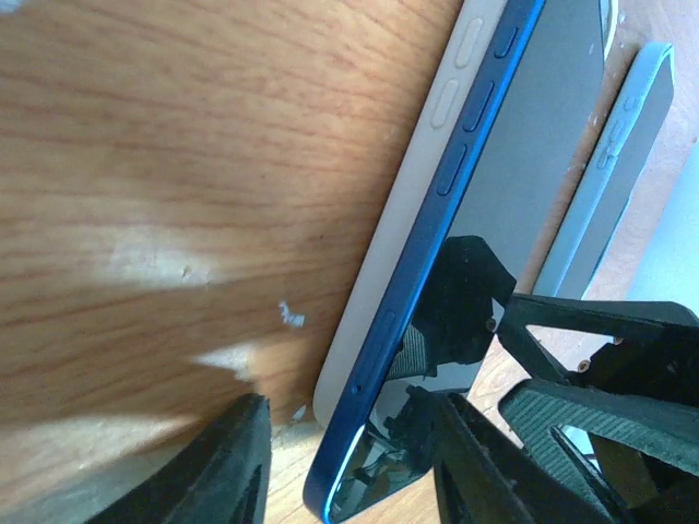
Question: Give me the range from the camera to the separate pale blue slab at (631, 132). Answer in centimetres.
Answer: 21

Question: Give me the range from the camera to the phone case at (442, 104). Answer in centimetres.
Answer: 10

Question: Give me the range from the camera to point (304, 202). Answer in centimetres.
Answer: 9

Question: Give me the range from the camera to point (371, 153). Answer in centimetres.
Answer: 9

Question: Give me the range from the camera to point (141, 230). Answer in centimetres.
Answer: 6

